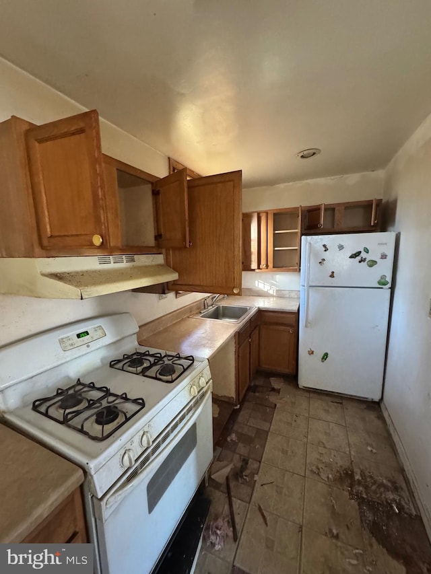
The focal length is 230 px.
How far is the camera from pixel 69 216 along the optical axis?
3.04 ft

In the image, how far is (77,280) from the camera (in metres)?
1.04

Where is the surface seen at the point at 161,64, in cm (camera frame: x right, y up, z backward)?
(-24, 99, -104)

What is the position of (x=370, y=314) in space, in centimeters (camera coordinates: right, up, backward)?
(143, -25, -215)

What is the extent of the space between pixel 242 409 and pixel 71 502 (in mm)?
1709

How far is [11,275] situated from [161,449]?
99cm

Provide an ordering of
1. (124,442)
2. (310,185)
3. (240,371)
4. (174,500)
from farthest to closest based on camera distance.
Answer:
1. (310,185)
2. (240,371)
3. (174,500)
4. (124,442)

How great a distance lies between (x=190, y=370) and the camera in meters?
1.32

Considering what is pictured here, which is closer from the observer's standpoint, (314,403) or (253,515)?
(253,515)

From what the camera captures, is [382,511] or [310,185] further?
[310,185]

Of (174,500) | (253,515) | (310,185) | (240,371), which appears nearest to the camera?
(174,500)

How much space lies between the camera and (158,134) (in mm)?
1645

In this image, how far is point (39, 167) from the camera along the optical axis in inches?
36.1

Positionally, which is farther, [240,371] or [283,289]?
[283,289]

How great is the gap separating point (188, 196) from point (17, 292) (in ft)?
3.47

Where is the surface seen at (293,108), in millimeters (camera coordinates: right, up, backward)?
(459, 1048, -1366)

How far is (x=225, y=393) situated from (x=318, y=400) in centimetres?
95

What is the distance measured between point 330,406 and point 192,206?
222 cm

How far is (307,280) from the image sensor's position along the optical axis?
2320 mm

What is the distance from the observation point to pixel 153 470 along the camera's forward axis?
0.95 metres

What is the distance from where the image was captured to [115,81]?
1142 mm

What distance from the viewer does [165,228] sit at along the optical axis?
158 centimetres

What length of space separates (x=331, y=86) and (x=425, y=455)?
2.11 metres
